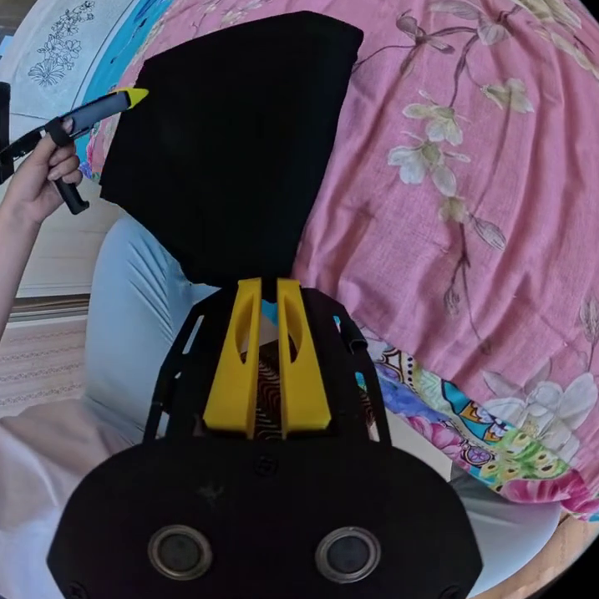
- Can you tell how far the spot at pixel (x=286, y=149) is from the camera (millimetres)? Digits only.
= 149
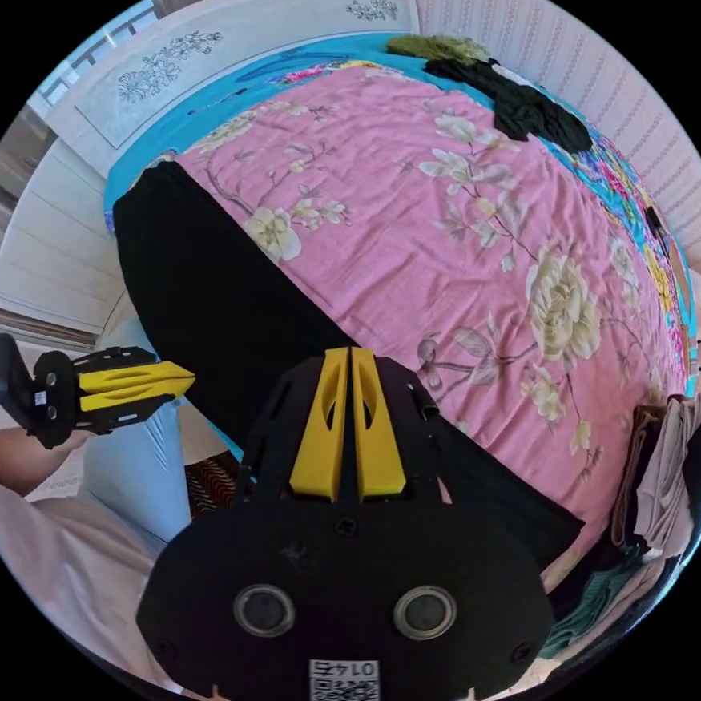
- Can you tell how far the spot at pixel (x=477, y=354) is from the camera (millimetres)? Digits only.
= 244
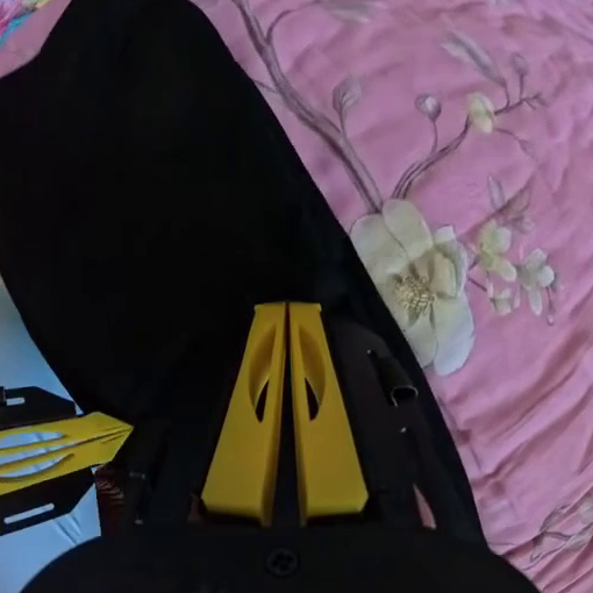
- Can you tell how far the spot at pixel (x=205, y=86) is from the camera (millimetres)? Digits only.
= 187
